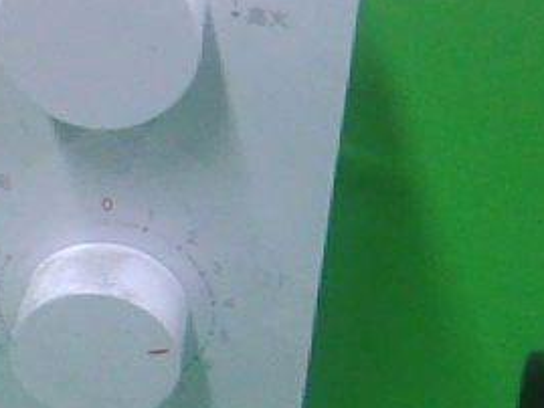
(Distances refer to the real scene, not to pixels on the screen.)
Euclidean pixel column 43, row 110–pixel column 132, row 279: 45 mm
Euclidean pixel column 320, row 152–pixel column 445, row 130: 322 mm
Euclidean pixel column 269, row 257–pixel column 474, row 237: 238 mm
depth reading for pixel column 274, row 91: 197 mm
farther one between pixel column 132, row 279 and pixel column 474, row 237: pixel column 474, row 237
